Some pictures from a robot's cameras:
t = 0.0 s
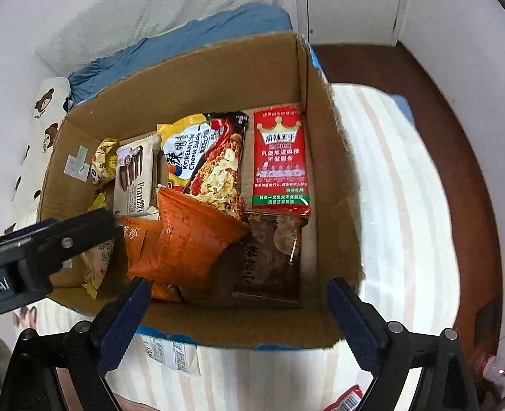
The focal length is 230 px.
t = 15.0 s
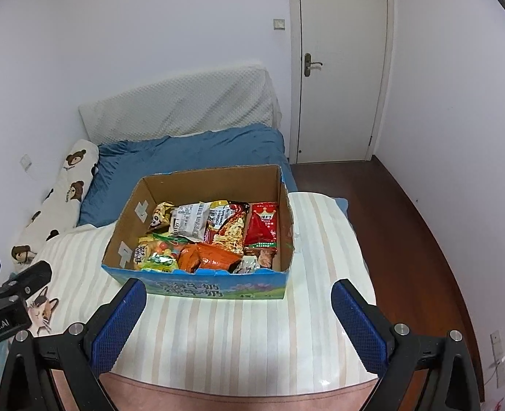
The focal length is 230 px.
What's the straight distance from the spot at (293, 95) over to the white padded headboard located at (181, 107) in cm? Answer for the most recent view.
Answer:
Estimated: 85.2 centimeters.
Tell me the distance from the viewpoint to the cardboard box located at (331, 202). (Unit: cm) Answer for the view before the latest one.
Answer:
16.2 centimeters or so.
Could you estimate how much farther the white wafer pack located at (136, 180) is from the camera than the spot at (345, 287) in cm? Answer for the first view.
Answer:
Roughly 14.9 centimeters.
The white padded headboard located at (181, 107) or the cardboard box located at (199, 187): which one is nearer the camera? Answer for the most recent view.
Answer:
The cardboard box, by the look of it.
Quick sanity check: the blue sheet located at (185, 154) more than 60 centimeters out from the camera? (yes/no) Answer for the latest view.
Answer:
Yes.
